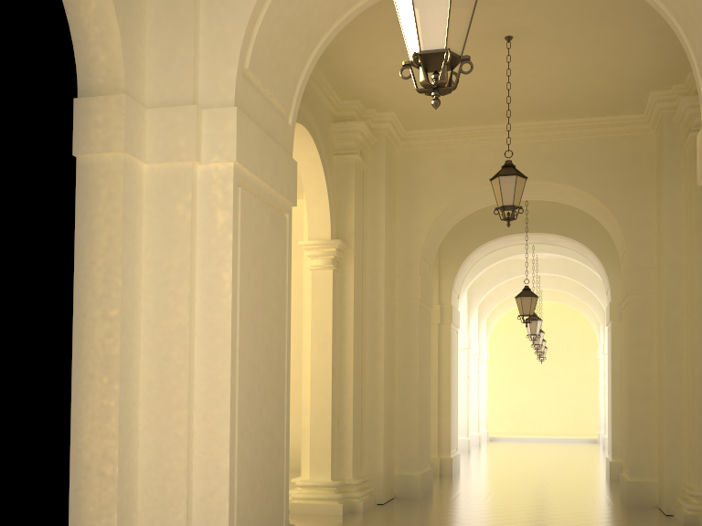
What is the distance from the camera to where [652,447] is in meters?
13.0

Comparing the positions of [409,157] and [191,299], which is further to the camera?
[409,157]

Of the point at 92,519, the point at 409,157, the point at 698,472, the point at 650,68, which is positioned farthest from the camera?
the point at 409,157

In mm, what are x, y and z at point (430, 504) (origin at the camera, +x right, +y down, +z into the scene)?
(1342, 4045, 13032)

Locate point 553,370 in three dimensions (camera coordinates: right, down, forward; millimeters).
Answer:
(10062, 5318, 39259)

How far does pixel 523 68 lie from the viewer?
12.1 m

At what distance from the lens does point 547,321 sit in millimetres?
39769

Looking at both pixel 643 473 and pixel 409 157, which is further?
pixel 409 157

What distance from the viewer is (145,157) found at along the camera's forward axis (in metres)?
6.37

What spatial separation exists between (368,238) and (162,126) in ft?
25.2

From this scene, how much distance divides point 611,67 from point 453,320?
8.22 meters

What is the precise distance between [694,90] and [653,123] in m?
1.38

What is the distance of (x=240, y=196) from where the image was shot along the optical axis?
6438mm

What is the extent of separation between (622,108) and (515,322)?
89.9 feet

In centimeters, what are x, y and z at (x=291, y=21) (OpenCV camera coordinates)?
(-50, -201, 709)

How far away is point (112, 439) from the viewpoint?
18.9 ft

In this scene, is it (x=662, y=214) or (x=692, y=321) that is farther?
(x=662, y=214)

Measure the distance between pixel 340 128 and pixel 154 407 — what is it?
8.02 meters

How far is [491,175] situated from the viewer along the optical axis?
570 inches

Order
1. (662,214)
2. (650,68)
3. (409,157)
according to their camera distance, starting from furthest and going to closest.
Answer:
1. (409,157)
2. (662,214)
3. (650,68)

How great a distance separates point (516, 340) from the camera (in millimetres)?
39955

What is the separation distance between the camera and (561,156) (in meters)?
14.2

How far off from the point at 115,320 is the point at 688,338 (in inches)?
364
